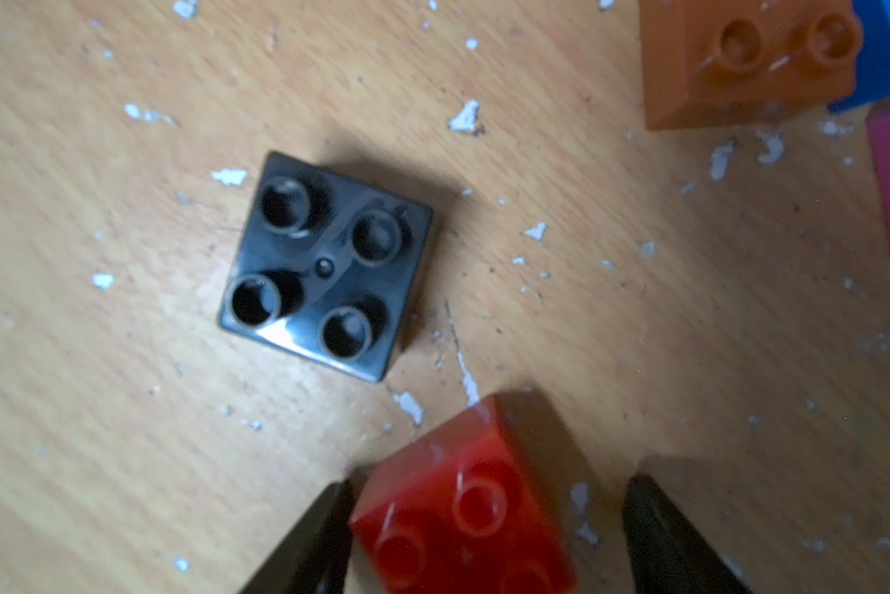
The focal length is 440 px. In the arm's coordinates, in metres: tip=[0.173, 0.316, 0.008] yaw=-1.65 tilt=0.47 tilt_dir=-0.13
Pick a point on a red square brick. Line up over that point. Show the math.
Red square brick: pixel (465, 535)
Going straight down, the gripper lands at: (480, 502)
Gap right in the image ~ -0.003 m
Gap up in the image ~ 0.004 m
Image right, in the arm's axes = (cos(yaw), sin(yaw)) = (cos(-1.65), sin(-1.65)) = (-0.079, -0.997)
Image up, in the arm's axes = (-sin(yaw), cos(yaw)) = (0.997, -0.079)
Move = gap right * image right + gap up * image up = -0.003 * (-0.079, -0.997) + 0.004 * (0.997, -0.079) = (0.004, 0.003) m
New position = tip + move = (0.173, 0.316) + (0.004, 0.003) = (0.177, 0.319) m
Distance to move = sqrt(0.004**2 + 0.003**2) = 0.005 m
Already lined up (within 0.02 m)? 0.005 < 0.02, so yes
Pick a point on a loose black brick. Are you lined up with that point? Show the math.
Loose black brick: pixel (326, 265)
Going straight down, the gripper lands at: (480, 502)
Gap right in the image ~ -0.028 m
Gap up in the image ~ 0.048 m
Image right, in the arm's axes = (cos(yaw), sin(yaw)) = (cos(-1.65), sin(-1.65)) = (-0.079, -0.997)
Image up, in the arm's axes = (-sin(yaw), cos(yaw)) = (0.997, -0.079)
Move = gap right * image right + gap up * image up = -0.028 * (-0.079, -0.997) + 0.048 * (0.997, -0.079) = (0.050, 0.024) m
New position = tip + move = (0.173, 0.316) + (0.050, 0.024) = (0.223, 0.340) m
Distance to move = sqrt(0.050**2 + 0.024**2) = 0.055 m
Lined up (within 0.02 m)? 0.055 >= 0.02, so no
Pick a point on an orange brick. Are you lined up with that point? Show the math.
Orange brick: pixel (747, 15)
Going straight down, the gripper lands at: (480, 502)
Gap right in the image ~ 0.044 m
Gap up in the image ~ 0.088 m
Image right, in the arm's axes = (cos(yaw), sin(yaw)) = (cos(-1.65), sin(-1.65)) = (-0.079, -0.997)
Image up, in the arm's axes = (-sin(yaw), cos(yaw)) = (0.997, -0.079)
Move = gap right * image right + gap up * image up = 0.044 * (-0.079, -0.997) + 0.088 * (0.997, -0.079) = (0.084, -0.051) m
New position = tip + move = (0.173, 0.316) + (0.084, -0.051) = (0.257, 0.265) m
Distance to move = sqrt(0.084**2 + (-0.051)**2) = 0.098 m
Lined up (within 0.02 m)? 0.098 >= 0.02, so no
